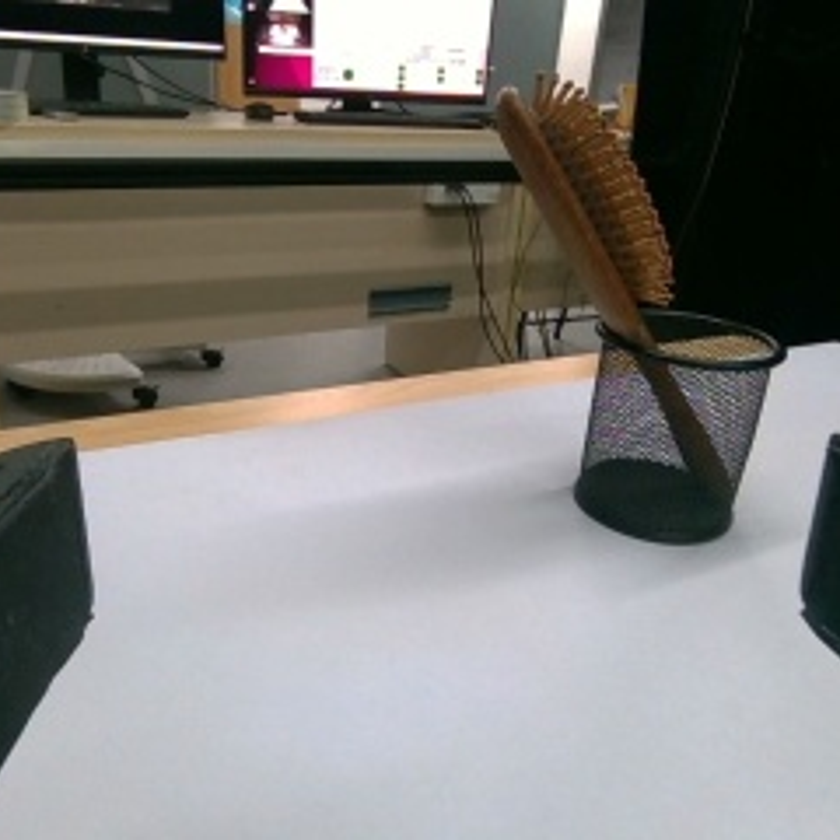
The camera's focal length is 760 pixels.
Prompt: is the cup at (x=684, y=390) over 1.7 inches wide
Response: Yes.

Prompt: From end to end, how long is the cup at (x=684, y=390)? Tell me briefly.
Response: Estimated 5.0 inches.

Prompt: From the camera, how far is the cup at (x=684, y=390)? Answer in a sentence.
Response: The cup at (x=684, y=390) sits about 13.8 inches away.

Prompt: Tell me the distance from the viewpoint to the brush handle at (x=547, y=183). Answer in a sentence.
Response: I'd estimate 12.9 inches.

